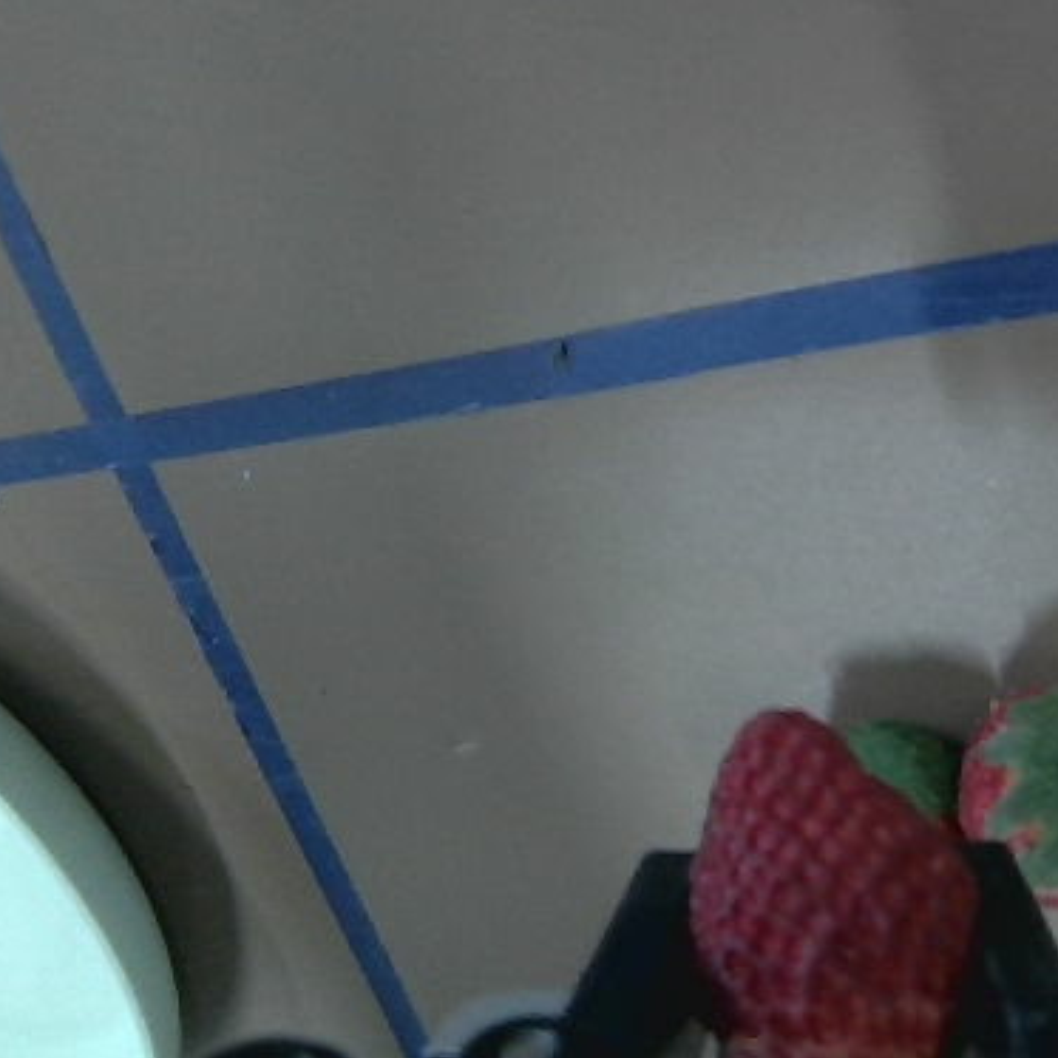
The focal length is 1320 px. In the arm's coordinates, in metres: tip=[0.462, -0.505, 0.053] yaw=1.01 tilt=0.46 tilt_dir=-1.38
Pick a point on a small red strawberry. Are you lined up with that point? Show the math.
Small red strawberry: at (835, 906)
Going straight down, the gripper lands at: (917, 668)
Gap right in the picture ≈ 0.008 m (measured parallel to the ground, though from here the point appears left of the landing spot)
Gap up in the picture ≈ 0.026 m (measured parallel to the ground, though from here the point appears below the landing spot)
Picture right, in the arm's axes = (cos(yaw), sin(yaw)) = (cos(1.01), sin(1.01)) = (0.532, 0.847)
Picture up, in the arm's axes = (-sin(yaw), cos(yaw)) = (-0.847, 0.532)
Move = gap right * picture right + gap up * picture up = 0.008 * (0.532, 0.847) + 0.026 * (-0.847, 0.532) = (-0.018, 0.021) m
Target = tip + move = (0.462, -0.505) + (-0.018, 0.021) = (0.444, -0.484) m
Length of the move = sqrt((-0.018)^2 + 0.021^2) = 0.028 m
Lined up (within 0.02 m)? 0.028 >= 0.02, so no
